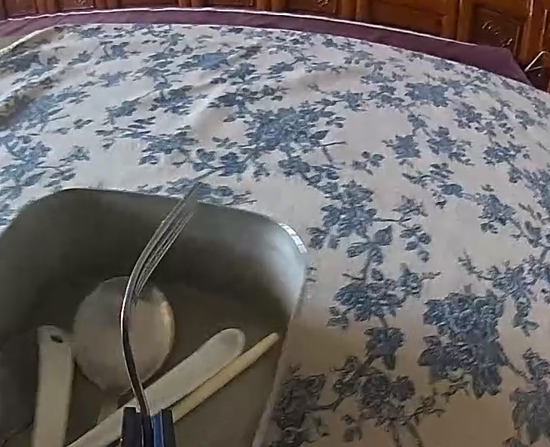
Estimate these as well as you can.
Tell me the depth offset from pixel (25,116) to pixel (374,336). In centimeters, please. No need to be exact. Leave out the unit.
-17

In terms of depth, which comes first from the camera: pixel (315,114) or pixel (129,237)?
pixel (129,237)

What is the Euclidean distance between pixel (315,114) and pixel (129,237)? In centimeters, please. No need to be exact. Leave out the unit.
23

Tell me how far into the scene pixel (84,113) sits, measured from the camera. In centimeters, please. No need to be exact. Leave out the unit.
38

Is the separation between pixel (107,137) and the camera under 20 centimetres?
no

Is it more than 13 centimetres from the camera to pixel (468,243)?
yes

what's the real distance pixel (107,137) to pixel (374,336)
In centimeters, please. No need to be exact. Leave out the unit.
24

